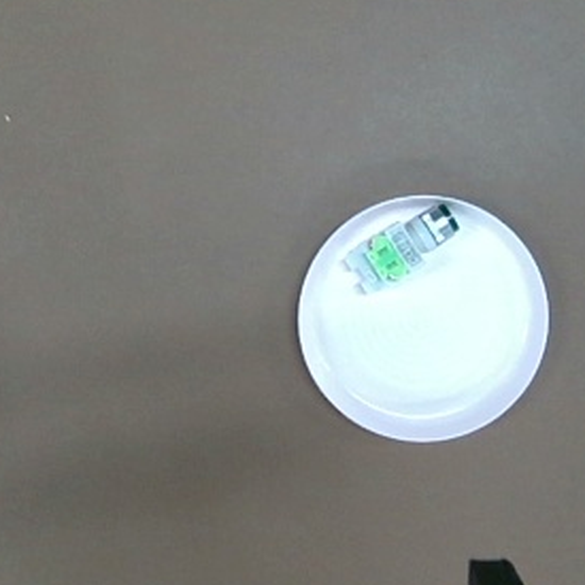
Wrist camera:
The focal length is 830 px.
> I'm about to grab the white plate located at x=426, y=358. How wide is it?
18.4 centimeters
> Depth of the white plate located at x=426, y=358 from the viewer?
62.7 centimeters
